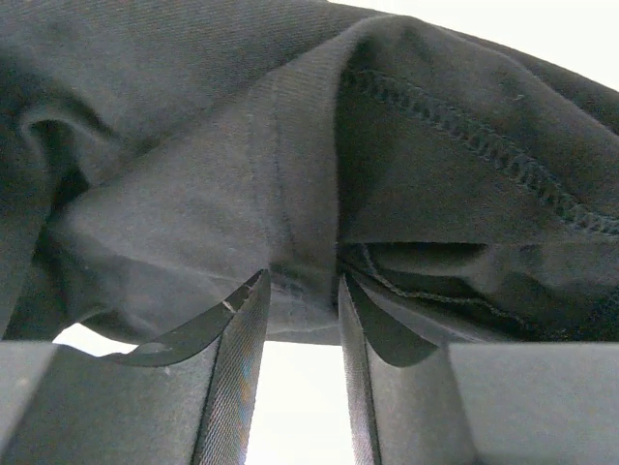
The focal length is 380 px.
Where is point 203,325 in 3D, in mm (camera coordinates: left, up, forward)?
(27, -23, 91)

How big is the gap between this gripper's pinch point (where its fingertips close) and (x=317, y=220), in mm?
40

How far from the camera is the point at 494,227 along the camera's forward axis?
0.348 ft

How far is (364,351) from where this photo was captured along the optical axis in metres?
0.08

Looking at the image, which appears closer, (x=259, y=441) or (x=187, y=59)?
(x=187, y=59)

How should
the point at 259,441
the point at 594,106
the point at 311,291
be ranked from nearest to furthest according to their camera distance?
the point at 594,106 < the point at 311,291 < the point at 259,441

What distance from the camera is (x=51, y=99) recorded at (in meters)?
0.13

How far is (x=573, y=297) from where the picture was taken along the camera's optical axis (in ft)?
0.41

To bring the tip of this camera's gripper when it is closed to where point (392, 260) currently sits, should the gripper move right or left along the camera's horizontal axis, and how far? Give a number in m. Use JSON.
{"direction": "right", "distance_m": 0.031}

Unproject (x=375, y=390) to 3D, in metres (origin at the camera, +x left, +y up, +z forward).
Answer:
(-0.009, -0.025, 0.059)

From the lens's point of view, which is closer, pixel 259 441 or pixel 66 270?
pixel 66 270

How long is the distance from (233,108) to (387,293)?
80 mm

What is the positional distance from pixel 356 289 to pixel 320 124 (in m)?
0.05

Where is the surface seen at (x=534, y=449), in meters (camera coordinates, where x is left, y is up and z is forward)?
(-0.016, -0.017, 0.029)

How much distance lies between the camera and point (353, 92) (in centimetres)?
9.5

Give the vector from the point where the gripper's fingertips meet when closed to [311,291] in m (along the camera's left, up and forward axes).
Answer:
(-0.003, -0.004, -0.005)

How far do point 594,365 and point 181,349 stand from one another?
67 mm

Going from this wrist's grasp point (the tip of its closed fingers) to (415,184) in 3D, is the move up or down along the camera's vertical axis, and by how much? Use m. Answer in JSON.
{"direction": "up", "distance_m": 0.032}

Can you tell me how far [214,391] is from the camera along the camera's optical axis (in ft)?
0.25

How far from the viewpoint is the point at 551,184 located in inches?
3.80

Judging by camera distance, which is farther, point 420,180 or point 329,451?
point 329,451

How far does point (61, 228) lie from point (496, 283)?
176mm

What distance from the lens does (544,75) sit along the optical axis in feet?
0.29

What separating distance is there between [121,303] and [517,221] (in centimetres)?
20.1

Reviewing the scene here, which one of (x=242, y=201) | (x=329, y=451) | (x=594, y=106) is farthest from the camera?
(x=329, y=451)

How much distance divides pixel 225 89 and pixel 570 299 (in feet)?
0.42

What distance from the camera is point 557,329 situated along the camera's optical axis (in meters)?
0.14
